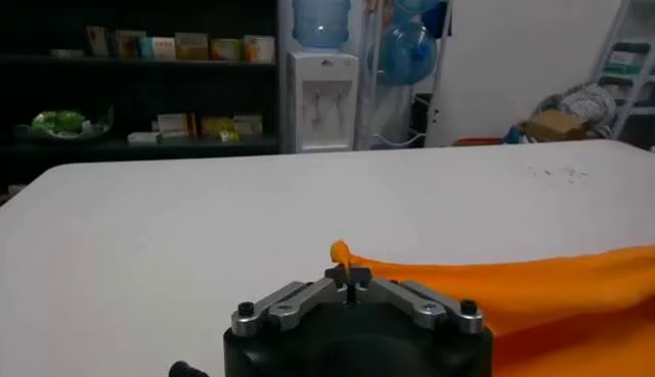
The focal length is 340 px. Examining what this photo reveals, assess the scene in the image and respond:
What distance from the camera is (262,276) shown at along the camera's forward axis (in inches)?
13.57

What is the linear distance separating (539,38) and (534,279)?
7.698 feet

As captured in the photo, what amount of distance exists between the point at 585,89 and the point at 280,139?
2024 mm

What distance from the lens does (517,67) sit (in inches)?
83.47

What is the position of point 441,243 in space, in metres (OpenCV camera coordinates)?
(0.135, 0.063, 0.408)

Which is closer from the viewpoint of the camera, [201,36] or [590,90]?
[201,36]

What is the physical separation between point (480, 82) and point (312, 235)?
2.09 metres

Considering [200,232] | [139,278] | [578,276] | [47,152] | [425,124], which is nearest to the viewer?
[578,276]

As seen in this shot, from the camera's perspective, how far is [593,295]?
0.27 meters

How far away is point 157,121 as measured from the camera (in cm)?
168.0

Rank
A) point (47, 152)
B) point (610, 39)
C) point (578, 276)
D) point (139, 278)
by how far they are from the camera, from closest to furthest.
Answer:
point (578, 276) < point (139, 278) < point (47, 152) < point (610, 39)

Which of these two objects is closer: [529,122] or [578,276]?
[578,276]

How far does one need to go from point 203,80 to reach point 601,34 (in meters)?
2.47

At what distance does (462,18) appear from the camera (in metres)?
1.92

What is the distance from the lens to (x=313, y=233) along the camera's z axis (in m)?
0.42

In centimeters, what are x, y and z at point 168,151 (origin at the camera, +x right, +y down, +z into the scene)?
(-77.7, -19.4, 160.3)

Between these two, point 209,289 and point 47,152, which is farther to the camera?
point 47,152

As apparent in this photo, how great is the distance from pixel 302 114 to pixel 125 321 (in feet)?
4.58

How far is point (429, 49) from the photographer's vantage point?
1518 mm

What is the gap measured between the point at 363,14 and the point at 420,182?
1.41m

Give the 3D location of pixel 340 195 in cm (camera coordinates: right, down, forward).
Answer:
(1.5, 0.5, 51.1)

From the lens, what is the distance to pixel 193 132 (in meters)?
1.75

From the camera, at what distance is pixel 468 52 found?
2.01 m
